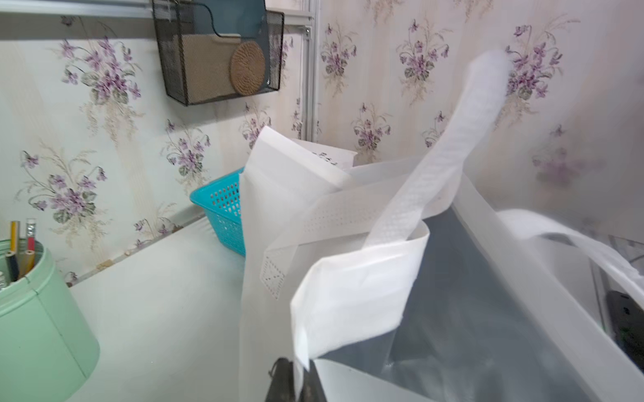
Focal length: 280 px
The z-distance from the camera to the spot at pixel (56, 82) is 39.5 centimeters.
The z-distance from the camera to the spot at pixel (103, 188) is 47.7 centimeters.
The z-distance from the camera to the spot at pixel (96, 299) is 40.3 centimeters.
The z-distance from the camera to the spot at pixel (190, 180) is 62.6 centimeters.
The z-distance from the camera to the spot at pixel (22, 275) is 23.8 centimeters.
The z-distance from the camera to the spot at pixel (215, 283) is 45.0 centimeters.
The spot at pixel (10, 390) appears at a camera distance of 24.4 centimeters.
The estimated distance from the spot at pixel (103, 188) to the spot at pixel (56, 82) is 16.9 centimeters.
